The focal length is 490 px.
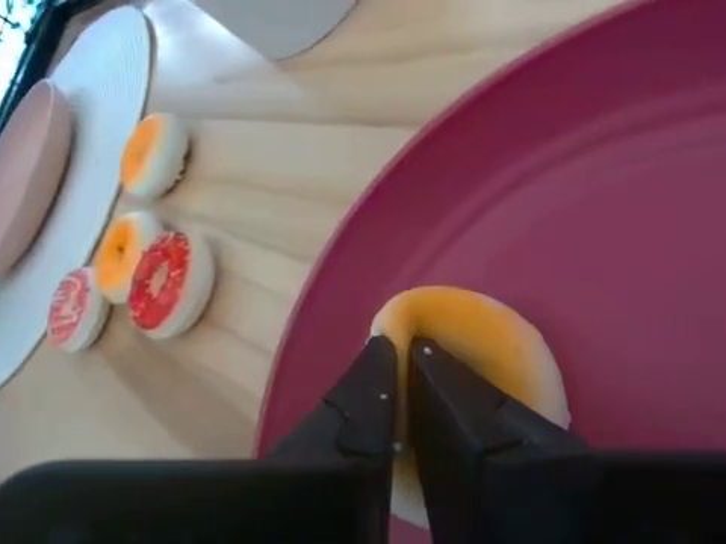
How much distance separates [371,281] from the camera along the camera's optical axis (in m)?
0.146

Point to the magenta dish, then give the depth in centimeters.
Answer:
(664, 198), 10.2 centimeters

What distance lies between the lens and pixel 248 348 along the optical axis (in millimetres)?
188

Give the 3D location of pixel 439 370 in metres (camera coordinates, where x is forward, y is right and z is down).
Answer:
(0.087, 0.013, 0.017)

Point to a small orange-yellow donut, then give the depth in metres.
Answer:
(483, 340), 0.110 metres

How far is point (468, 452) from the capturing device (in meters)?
0.068

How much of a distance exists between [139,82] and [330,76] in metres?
0.219

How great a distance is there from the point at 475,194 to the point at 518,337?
43 millimetres

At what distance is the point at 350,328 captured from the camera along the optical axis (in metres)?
0.148

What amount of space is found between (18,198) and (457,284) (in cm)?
38.8

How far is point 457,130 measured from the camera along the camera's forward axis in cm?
12.9

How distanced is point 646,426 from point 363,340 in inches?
2.97

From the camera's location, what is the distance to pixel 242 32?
227mm

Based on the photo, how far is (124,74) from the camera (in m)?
0.383

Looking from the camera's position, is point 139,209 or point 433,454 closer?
point 433,454

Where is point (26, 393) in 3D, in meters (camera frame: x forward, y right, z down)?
(0.325, -0.226, 0.082)

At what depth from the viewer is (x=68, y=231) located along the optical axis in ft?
1.171

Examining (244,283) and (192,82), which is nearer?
(244,283)

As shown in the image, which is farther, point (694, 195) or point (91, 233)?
point (91, 233)
